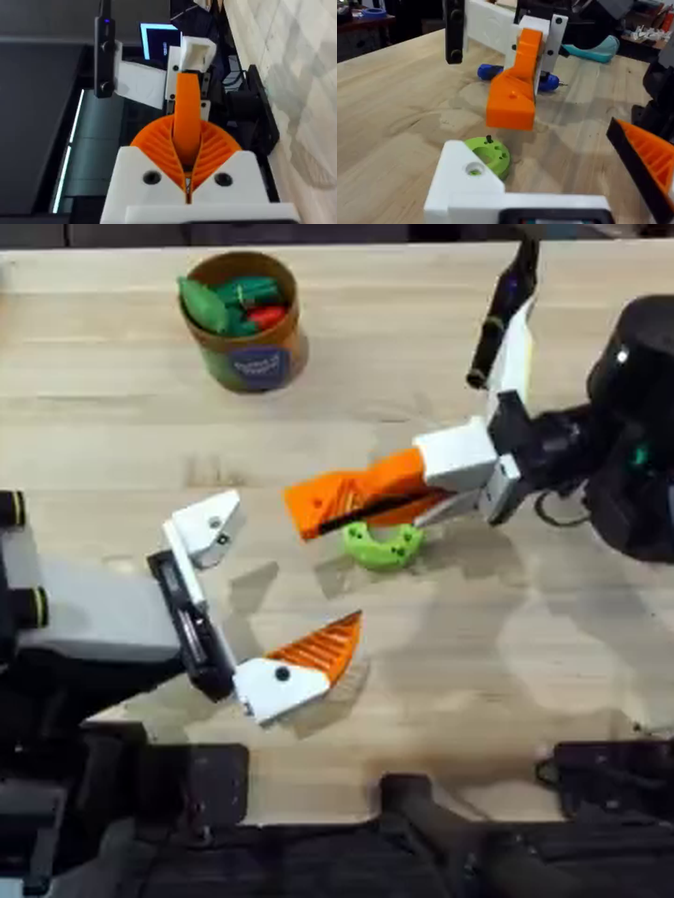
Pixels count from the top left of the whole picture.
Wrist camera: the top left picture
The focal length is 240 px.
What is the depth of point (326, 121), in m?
0.286
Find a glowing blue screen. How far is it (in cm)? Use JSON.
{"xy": [161, 39], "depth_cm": 197.4}
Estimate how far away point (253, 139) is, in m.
0.504
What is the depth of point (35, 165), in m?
2.232
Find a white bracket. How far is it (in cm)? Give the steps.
Location: (193, 53)
Edge pixels: (180, 53), (214, 56)
Size in pixels = √((214 - 180)² + (56 - 53)²) = 34 px
Actual size ≈ 4.0 cm
Distance = focal length × actual size / size in pixels = 240 × 4.0 / 34 = 28.2 cm
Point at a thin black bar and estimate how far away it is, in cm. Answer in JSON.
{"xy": [104, 53], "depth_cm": 36.3}
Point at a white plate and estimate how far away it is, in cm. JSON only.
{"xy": [140, 83], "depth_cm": 36.8}
